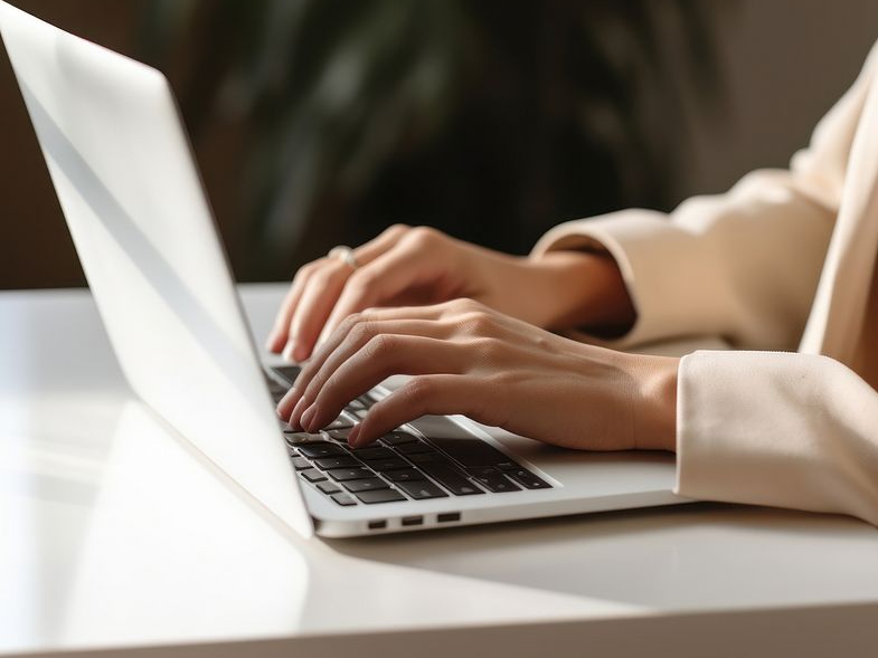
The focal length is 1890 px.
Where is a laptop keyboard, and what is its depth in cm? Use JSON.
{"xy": [397, 458], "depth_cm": 78.0}
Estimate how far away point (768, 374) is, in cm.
77.6
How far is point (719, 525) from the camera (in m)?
0.751
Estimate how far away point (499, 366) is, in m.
0.805
